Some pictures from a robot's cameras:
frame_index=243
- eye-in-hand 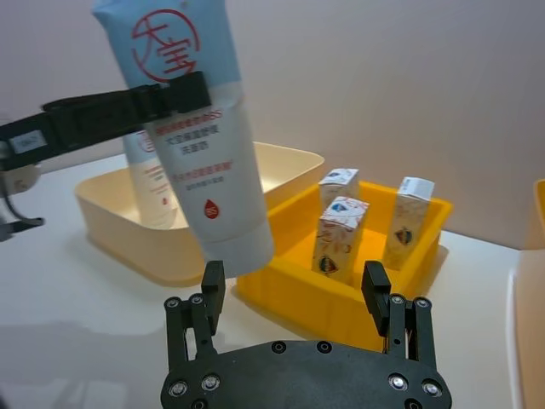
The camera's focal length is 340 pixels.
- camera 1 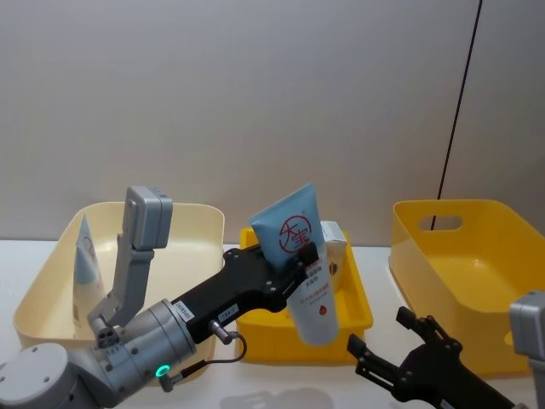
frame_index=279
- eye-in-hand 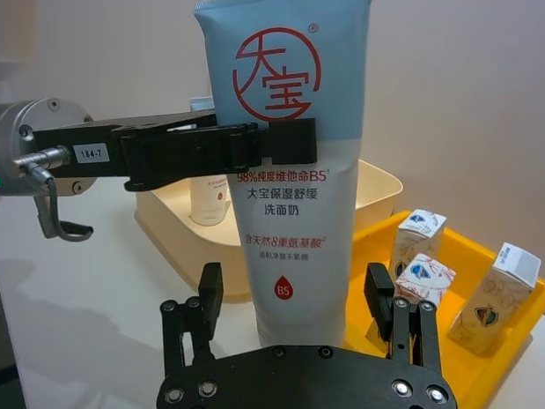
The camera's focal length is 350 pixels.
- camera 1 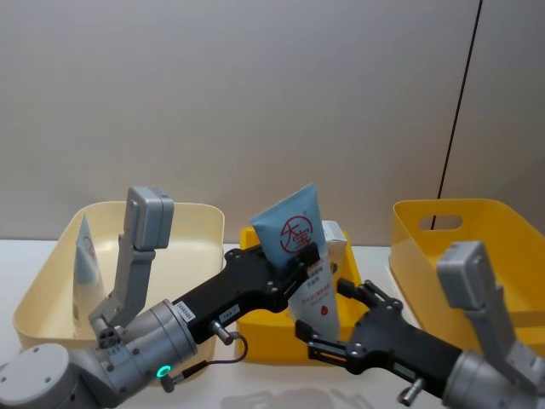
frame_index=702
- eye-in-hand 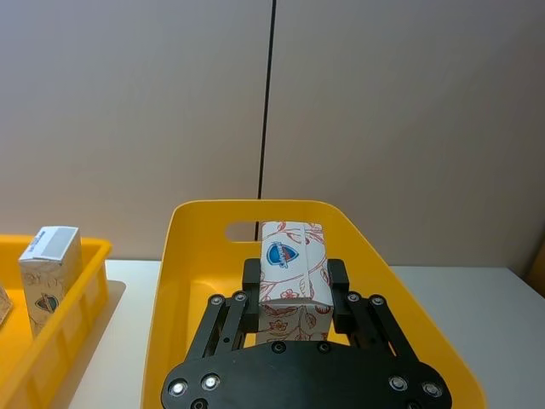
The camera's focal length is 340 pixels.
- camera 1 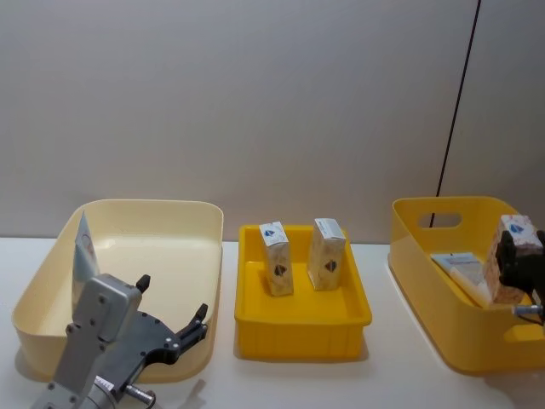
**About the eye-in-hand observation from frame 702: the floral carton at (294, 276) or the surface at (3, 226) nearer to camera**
The floral carton at (294, 276)

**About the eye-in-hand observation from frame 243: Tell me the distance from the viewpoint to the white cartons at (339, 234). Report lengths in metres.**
0.310 m

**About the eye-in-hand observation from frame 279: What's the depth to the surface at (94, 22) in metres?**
0.580 m

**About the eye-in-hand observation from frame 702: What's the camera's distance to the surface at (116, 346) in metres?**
0.343 m

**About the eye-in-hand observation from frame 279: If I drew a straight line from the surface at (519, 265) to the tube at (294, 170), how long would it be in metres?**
0.283 m

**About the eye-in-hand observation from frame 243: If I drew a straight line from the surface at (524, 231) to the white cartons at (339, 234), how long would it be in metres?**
0.306 m

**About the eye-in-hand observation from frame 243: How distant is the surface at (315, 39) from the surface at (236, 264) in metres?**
0.437 m

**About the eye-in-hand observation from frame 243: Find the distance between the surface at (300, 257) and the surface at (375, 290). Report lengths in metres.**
0.284 m

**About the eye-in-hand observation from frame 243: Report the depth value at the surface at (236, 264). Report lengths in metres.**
0.218 m

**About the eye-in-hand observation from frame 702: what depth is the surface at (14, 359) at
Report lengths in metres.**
0.315 m

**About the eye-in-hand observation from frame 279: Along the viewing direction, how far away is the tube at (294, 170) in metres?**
0.147 m

